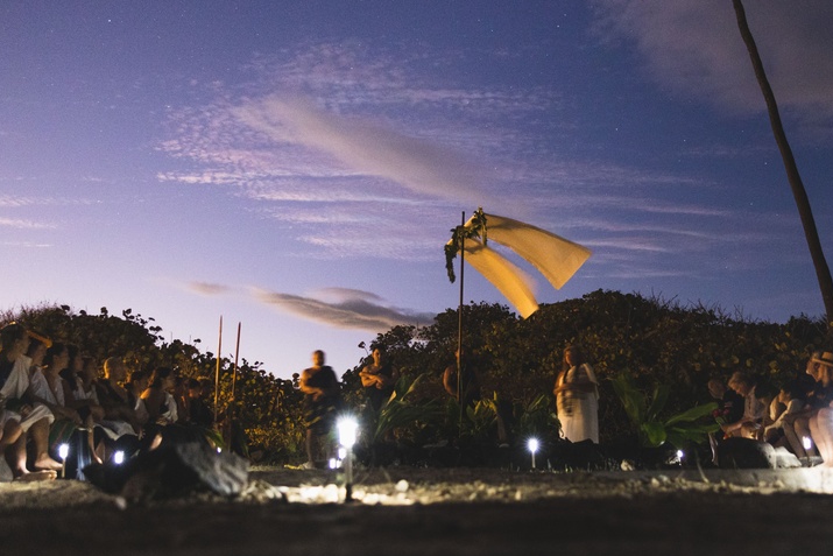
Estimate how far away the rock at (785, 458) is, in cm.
961.7
